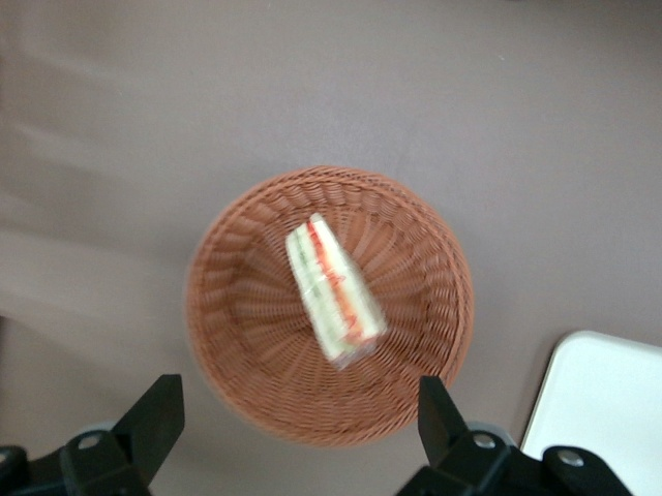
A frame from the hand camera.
Measured sideways from the fingers, the position of the sandwich at 334,291 is 14 millimeters to the right.
The lateral correction needed for the basket at 238,342 is to the left.
The gripper's remaining advance to be level with the basket at 238,342 is 279 millimeters.
